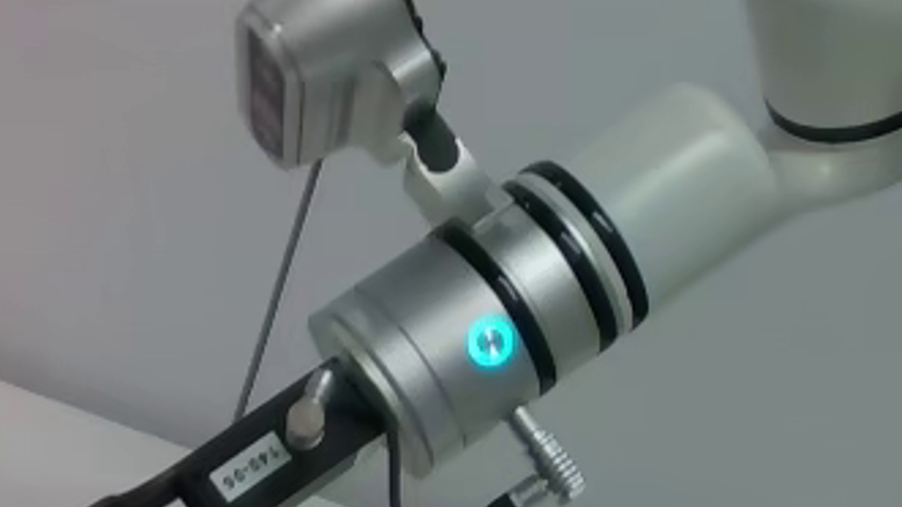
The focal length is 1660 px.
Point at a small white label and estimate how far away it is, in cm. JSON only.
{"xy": [249, 470], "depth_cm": 47.4}
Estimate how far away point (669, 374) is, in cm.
82.4
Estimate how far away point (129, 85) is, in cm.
81.8
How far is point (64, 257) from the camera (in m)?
0.84
